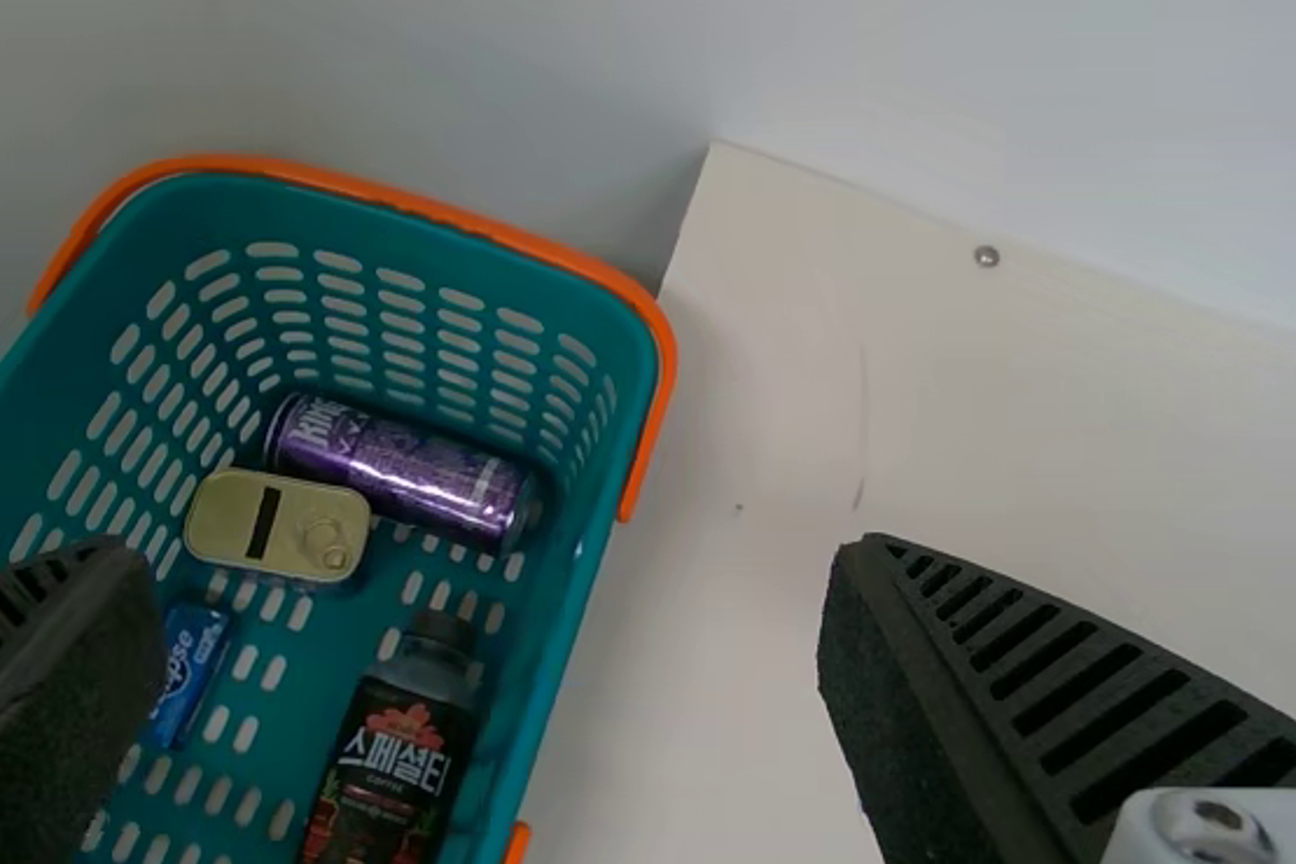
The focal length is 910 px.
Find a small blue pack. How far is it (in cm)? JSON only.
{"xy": [185, 669], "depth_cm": 50.2}
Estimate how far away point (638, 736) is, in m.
0.396
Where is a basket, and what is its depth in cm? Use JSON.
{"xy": [615, 484], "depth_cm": 37.3}
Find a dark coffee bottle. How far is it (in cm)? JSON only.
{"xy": [384, 778], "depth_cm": 44.6}
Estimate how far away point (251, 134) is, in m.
0.636
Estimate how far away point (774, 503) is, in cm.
44.5
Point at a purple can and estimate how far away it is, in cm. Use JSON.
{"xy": [402, 468], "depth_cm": 52.5}
